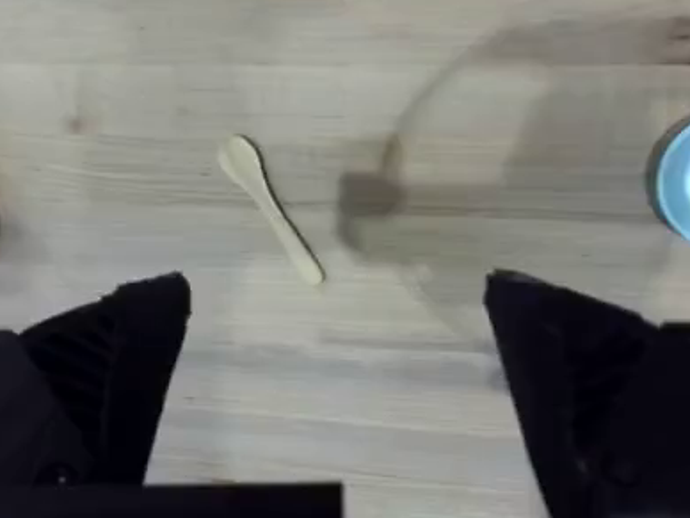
I want to know how far the spoon @ [272, 210] is from the camera. Tell me briefly.
=> It's roughly 41.9 cm from the lens.
I want to know how far pixel [678, 212] is from the camera. Tell me briefly.
=> It's roughly 37.8 cm from the lens.
I want to know how far pixel [27, 266] is from the camera. Tell me briefly.
=> It's roughly 45.7 cm from the lens.
I want to know how far pixel [219, 79] is from the camera. Tell me briefly.
=> It's roughly 41.0 cm from the lens.
